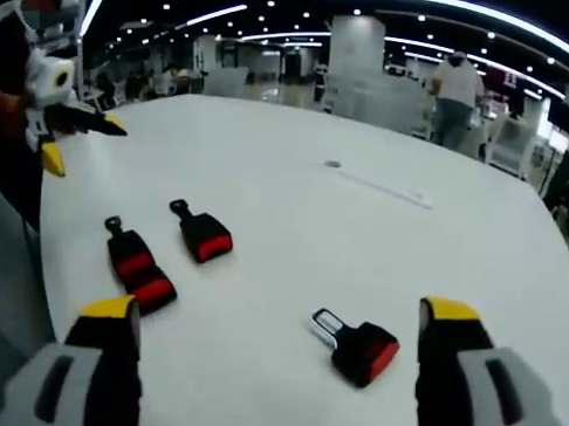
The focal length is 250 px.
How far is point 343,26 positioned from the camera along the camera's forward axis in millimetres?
4354

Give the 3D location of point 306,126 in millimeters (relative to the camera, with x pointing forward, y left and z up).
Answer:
(869, -82, 315)

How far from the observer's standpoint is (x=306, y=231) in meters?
0.35

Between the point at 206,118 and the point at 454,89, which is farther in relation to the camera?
the point at 454,89

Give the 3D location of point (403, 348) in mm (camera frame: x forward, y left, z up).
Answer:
(200, -119, -136)

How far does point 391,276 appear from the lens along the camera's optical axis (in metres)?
0.28

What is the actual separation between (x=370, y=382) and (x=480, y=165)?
38.79 inches

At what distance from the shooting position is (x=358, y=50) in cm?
456.0

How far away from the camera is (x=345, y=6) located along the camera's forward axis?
149.51 inches

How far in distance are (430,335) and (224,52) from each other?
673.8 centimetres

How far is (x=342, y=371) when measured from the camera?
18.1cm

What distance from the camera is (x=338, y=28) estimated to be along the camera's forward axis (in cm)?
442.2

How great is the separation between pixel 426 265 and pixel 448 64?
300.4 cm

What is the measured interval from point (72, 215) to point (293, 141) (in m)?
0.61

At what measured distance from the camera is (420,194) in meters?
0.48

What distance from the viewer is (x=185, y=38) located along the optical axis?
4.72 metres

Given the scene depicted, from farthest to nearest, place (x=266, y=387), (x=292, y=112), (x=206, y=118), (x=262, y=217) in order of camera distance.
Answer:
(x=292, y=112) > (x=206, y=118) > (x=262, y=217) > (x=266, y=387)

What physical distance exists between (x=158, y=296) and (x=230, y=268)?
3.66 inches

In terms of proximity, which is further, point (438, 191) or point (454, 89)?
point (454, 89)

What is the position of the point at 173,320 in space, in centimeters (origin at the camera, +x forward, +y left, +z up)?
(21.1, 10.7, -10.8)

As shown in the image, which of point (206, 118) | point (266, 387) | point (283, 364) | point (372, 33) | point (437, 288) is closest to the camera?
point (266, 387)

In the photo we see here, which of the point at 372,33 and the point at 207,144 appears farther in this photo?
the point at 372,33

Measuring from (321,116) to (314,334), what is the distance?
1.04m
